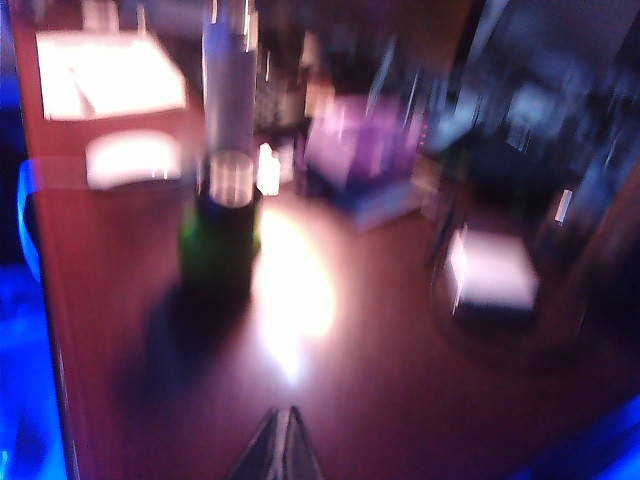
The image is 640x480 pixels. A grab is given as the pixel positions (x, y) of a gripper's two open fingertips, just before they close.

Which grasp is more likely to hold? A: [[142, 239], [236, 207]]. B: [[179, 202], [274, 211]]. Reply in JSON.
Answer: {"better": "B", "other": "finger_hits_object"}

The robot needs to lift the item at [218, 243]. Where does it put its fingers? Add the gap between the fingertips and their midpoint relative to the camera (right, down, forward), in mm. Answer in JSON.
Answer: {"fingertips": [[182, 204], [273, 206]], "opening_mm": 80, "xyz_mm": [-87, -29, 407]}

